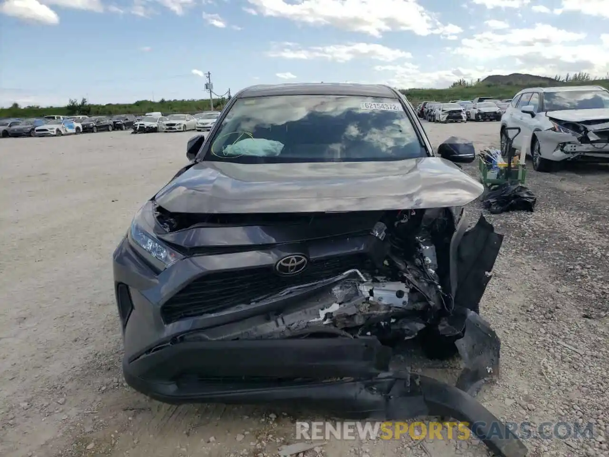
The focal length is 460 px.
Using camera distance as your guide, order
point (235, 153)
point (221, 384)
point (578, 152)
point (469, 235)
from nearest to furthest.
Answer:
point (221, 384)
point (469, 235)
point (235, 153)
point (578, 152)

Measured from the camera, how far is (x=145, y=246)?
232cm

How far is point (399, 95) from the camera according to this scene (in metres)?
4.10

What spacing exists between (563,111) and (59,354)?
9584mm

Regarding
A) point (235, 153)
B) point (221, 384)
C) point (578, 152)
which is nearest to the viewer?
point (221, 384)

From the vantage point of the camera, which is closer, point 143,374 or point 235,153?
point 143,374

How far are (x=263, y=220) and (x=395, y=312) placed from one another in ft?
2.66

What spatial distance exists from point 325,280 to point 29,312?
2.81 m

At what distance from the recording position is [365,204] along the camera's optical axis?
2207 millimetres

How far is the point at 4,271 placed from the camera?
4676 millimetres

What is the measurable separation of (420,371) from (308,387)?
3.38ft

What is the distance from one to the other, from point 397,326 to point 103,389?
70.7 inches

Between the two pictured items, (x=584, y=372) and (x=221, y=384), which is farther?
(x=584, y=372)

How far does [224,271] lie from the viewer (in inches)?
82.0

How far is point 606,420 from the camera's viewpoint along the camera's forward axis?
2.41 m

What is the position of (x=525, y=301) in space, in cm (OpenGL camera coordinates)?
(183, -60, -382)

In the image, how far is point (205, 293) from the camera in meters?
2.14

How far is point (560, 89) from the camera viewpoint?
9836mm

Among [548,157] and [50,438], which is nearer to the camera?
[50,438]

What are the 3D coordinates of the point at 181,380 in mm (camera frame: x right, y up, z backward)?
(-566, -696, -2113)

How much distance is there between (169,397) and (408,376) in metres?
1.13

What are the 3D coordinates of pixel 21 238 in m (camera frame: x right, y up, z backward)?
(-3.58, -0.12, -5.84)

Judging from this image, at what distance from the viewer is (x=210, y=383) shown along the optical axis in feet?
6.94
